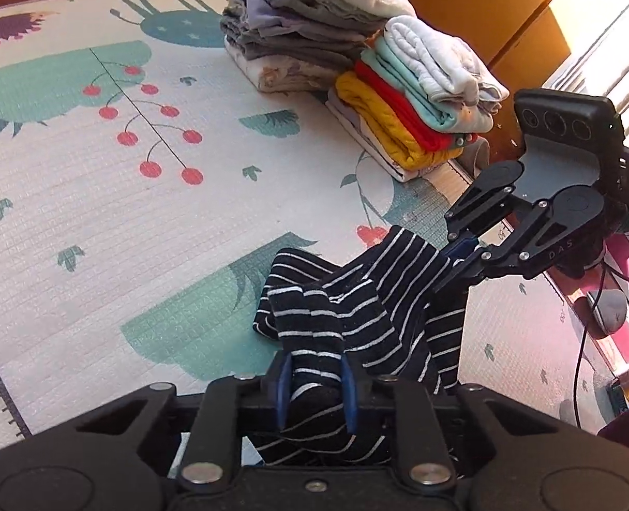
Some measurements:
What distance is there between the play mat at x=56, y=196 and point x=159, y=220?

Around 10.5 cm.

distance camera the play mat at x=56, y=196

It's about 29.5 cm away.

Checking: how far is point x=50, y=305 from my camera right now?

Close to 24.5 cm.

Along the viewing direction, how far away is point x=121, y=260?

That's 29.7 cm.

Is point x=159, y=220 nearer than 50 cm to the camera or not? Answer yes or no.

Yes

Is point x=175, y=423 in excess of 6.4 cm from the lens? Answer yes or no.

Yes

